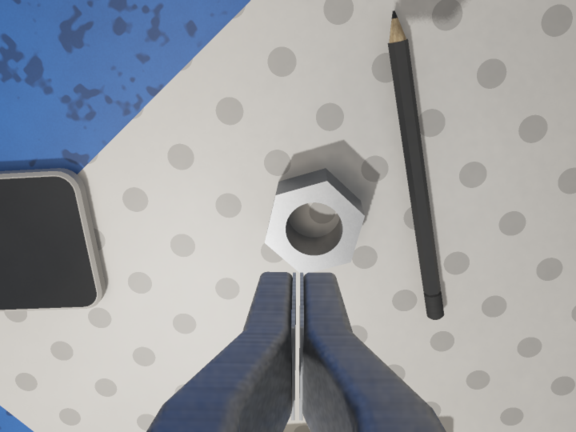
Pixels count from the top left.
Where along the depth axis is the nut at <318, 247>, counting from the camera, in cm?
It's roughly 23.3 cm from the lens.

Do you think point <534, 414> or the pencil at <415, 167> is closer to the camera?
The pencil at <415, 167>, it seems.

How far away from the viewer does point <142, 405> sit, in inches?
That's 11.2 in.

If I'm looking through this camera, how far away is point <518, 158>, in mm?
228 mm from the camera.

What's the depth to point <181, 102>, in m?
It's 0.225 m away.

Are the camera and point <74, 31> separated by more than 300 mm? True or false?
False

